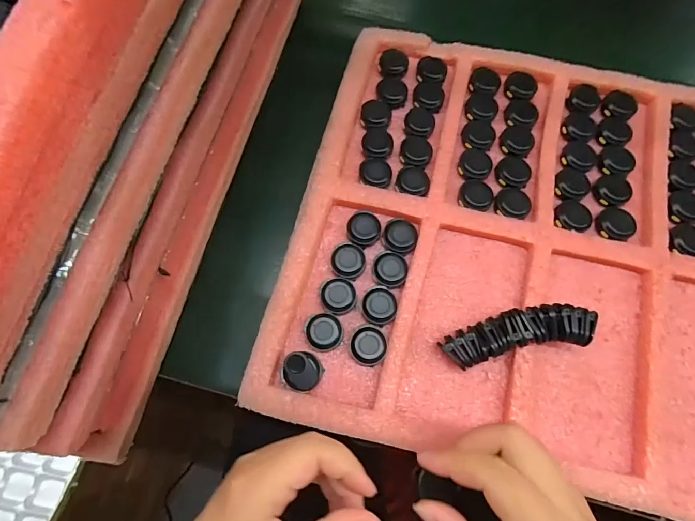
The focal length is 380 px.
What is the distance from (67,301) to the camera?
7.47 inches

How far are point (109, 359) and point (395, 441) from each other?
19.4cm

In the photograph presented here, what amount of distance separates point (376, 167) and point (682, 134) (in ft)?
0.942

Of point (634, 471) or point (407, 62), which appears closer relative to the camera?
point (634, 471)

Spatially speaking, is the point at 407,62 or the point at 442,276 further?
the point at 407,62

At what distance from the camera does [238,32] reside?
0.281 meters

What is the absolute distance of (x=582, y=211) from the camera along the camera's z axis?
1.098 feet

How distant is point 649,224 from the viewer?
33.0cm

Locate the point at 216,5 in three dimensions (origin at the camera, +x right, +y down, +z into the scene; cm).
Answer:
(-8.5, -16.5, 24.7)

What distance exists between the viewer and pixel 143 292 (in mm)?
245

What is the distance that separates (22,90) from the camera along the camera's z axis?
0.455 feet

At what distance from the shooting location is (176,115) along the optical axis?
0.766 ft

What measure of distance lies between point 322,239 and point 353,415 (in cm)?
14.5

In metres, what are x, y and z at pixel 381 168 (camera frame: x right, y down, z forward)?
(0.031, -0.083, 0.342)

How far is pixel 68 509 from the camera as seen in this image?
510 millimetres

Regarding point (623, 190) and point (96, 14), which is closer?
point (96, 14)

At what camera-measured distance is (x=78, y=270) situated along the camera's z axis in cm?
19.4

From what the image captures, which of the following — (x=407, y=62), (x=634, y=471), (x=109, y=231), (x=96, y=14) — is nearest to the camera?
(x=96, y=14)

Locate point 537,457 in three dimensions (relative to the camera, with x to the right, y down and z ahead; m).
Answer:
(0.101, 0.105, 0.203)

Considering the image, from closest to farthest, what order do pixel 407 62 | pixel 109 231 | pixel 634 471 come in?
pixel 109 231 < pixel 634 471 < pixel 407 62

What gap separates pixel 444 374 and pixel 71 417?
0.246 metres

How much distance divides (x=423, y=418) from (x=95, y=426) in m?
0.233

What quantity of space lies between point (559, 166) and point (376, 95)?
185 mm
